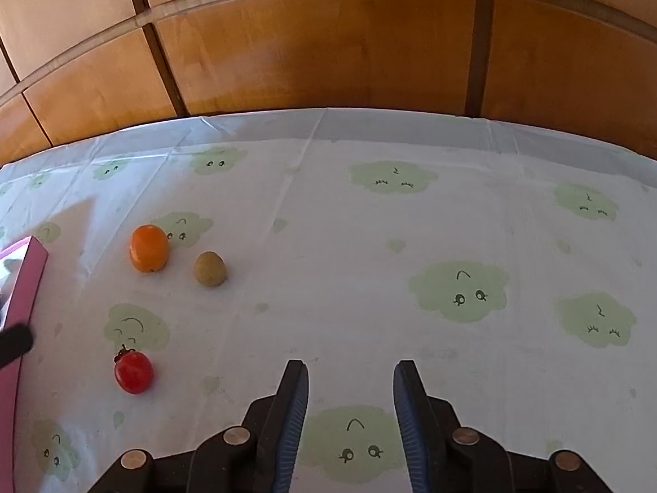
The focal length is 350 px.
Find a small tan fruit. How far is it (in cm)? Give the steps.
Position in the image: (208, 267)
Edges: (204, 252), (215, 286)
Apparent size = sqrt((215 - 204)^2 + (286 - 252)^2) = 36 px
Real size ≈ 2.5 cm
Depth = focal length * real size / apparent size = 350 * 2.5 / 36 = 24.3 cm
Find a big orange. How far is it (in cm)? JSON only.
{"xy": [149, 246], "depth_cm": 23.8}
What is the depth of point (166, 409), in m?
0.190
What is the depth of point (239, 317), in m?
0.225
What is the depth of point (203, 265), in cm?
23.0
